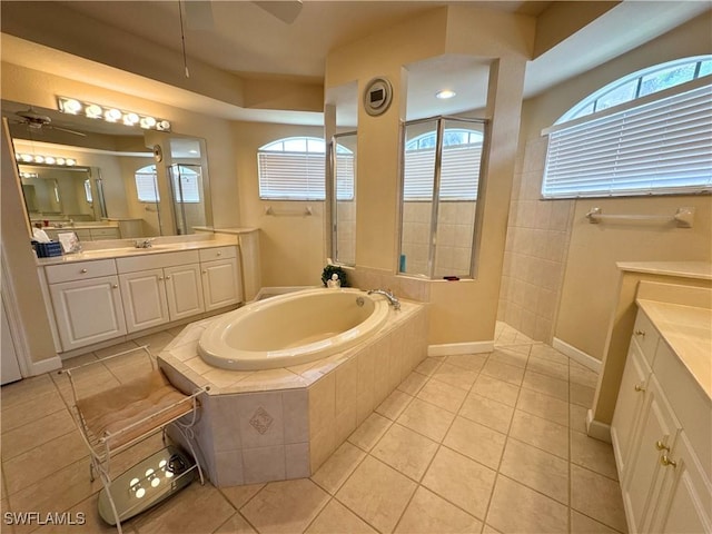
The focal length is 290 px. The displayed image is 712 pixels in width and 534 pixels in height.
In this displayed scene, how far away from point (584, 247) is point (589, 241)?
0.18 feet

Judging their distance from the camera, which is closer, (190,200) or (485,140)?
(485,140)

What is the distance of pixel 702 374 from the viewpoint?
763 millimetres

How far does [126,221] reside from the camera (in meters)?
2.80

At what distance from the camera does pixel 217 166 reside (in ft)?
11.4

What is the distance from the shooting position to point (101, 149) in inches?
103

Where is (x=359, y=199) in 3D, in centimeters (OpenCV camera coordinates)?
(3, -58, 247)

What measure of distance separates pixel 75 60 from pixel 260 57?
4.37 feet

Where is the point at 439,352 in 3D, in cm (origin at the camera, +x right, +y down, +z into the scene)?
(73, 74, 248)

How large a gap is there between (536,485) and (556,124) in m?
2.68

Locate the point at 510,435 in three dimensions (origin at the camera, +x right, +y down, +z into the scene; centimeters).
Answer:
(88, 96, 163)

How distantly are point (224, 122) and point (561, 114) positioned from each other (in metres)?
3.55

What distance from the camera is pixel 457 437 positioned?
1614 millimetres

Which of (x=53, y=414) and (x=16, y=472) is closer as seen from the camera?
(x=16, y=472)

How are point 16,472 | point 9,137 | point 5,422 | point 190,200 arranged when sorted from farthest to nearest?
point 190,200 → point 9,137 → point 5,422 → point 16,472

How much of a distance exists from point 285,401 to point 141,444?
3.20ft

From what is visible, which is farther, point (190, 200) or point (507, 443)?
point (190, 200)

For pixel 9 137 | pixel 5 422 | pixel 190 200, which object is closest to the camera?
pixel 5 422

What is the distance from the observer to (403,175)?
7.53ft

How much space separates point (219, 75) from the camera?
283cm

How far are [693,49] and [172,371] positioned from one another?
3.34 m

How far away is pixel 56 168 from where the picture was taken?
7.74 feet

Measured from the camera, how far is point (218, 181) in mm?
3508
